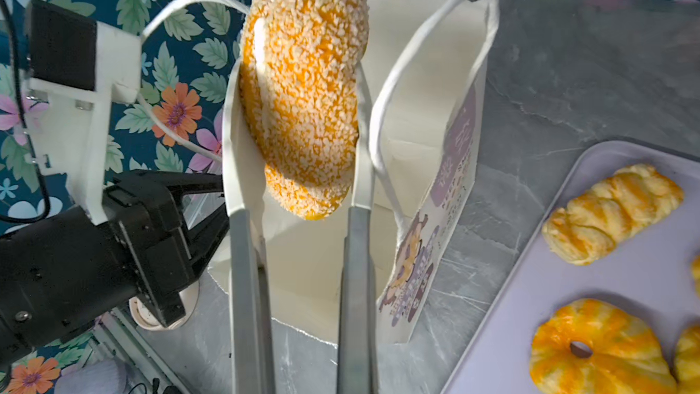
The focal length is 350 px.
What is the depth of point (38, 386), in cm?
64.1
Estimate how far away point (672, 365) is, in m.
0.33
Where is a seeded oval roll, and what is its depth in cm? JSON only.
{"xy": [304, 82], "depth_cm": 13.9}
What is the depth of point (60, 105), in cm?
16.6
